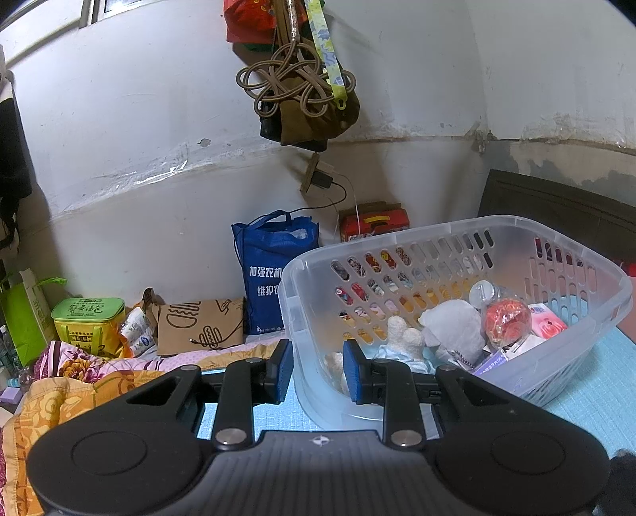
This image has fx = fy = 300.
Along the camera's depth axis, how much farther is the surface at 516,239 than the surface at 413,411 (centimetres)? Reply in plain English. Answer: Relative to the camera, the surface at 516,239 is deeper than the surface at 413,411 by 21.4 centimeters.
does the camera sit more than 10 centimeters from the surface at 144,406
Answer yes or no. Answer: No
Depth reading at the surface at 276,148 (centimetres)? Reply in plain English. Answer: The distance between the lens and the surface at 276,148 is 87.9 centimeters.
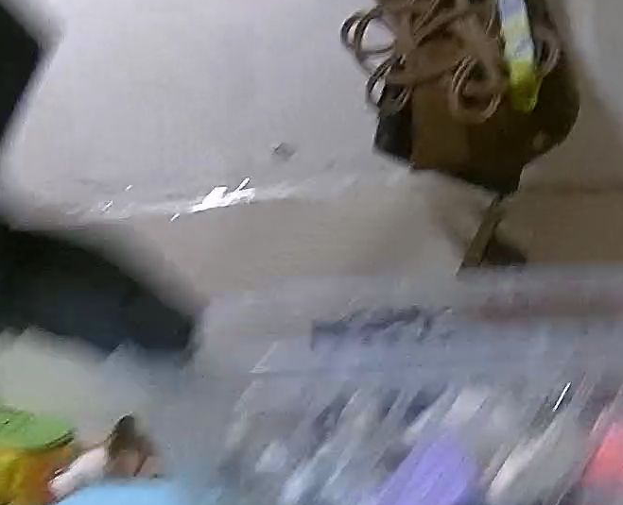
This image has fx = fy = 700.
does the camera sit more than 160 centimeters from the surface at 43,456
Answer yes or no. Answer: No
Depth reading at the surface at 268,185 (centimetres)? Reply in plain English. Answer: The distance between the lens and the surface at 268,185 is 116.6 centimeters.
